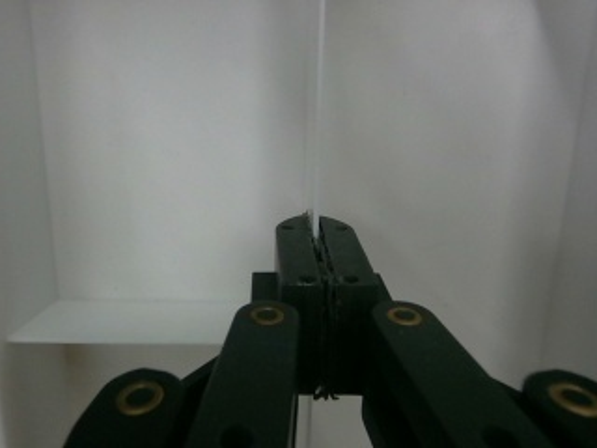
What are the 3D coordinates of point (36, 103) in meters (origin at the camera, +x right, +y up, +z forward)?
(-0.108, 0.050, 0.161)

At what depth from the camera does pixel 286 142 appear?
6.74 inches

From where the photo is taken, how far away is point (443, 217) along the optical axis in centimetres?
18.0

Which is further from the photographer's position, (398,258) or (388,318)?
(398,258)

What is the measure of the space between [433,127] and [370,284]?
114 millimetres

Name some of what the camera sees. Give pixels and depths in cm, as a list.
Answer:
- white tray (163, 140): 16.8 cm

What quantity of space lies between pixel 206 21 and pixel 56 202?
99 mm

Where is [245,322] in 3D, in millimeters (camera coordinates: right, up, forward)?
(-10, -18, 73)

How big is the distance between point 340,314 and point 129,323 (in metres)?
0.11

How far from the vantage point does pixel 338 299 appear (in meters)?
0.08

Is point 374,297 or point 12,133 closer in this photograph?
point 374,297

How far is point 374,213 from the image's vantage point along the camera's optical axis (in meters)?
0.18

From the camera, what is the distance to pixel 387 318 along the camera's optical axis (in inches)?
3.02

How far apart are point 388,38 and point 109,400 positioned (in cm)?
16.5

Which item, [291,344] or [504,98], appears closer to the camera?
[291,344]

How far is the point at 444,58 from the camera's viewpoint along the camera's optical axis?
6.77 inches

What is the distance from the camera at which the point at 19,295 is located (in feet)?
0.47

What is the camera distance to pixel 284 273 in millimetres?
88
